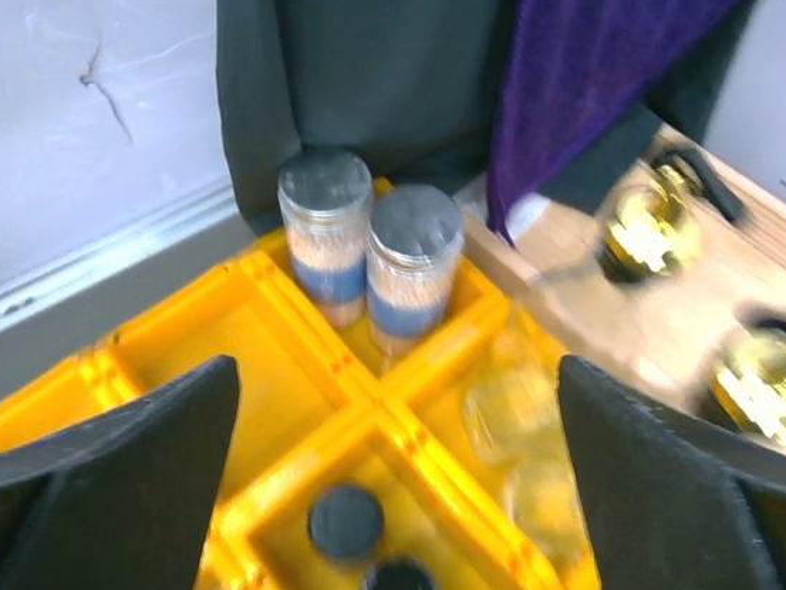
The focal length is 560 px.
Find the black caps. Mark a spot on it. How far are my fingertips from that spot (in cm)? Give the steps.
Where the fingertips would meet: pixel (398, 369), depth ≈ 14.9 cm
Black caps: pixel (348, 523), depth ≈ 28.9 cm
Forward = object depth − fingertip depth = 28.9 − 14.9 = 14.0 cm
Right of the fingertips ≈ -2.9 cm
Down from the fingertips ≈ 10.0 cm
Distance = √(forward² + right² + down²) = √(14.0² + (-2.9)² + 10.0²) = 17.4 cm
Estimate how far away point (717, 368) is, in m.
0.176
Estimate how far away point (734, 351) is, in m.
0.175
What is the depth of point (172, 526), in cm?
10.5
